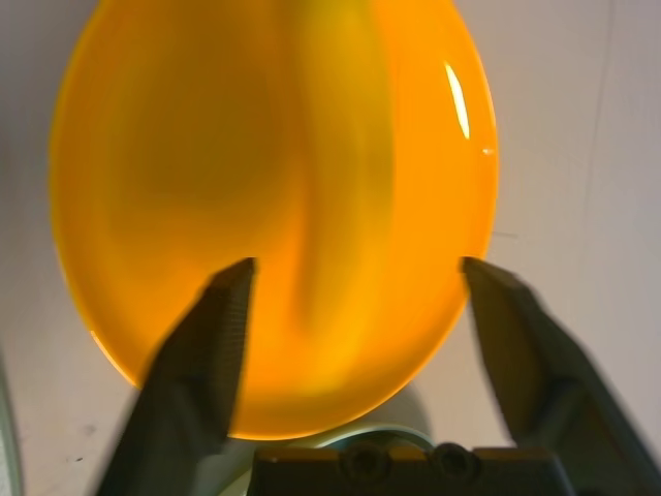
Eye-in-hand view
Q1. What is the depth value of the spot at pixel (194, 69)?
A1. Somewhere near 13.6 centimeters.

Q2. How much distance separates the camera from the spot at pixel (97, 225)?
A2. Roughly 12.9 centimeters from the viewpoint.

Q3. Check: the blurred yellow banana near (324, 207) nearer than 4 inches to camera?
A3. no

